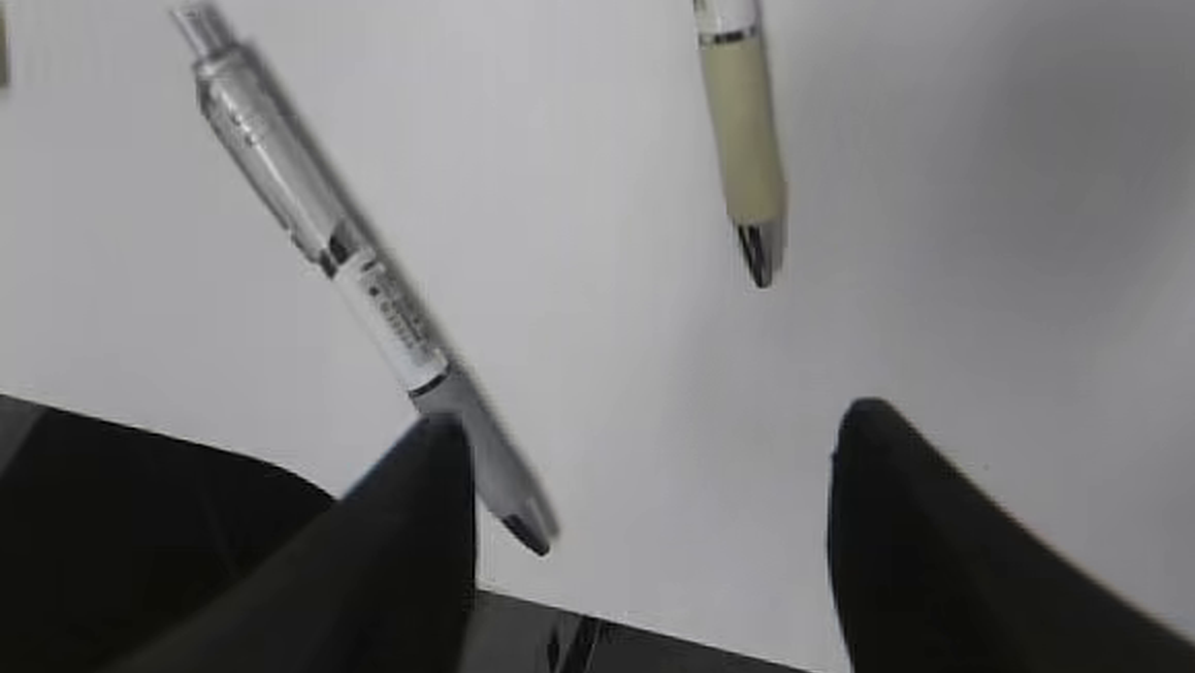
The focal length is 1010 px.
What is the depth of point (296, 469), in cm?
25.6
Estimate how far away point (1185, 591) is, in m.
0.24
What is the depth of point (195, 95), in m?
0.22
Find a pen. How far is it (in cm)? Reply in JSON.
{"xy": [244, 108], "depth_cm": 20.8}
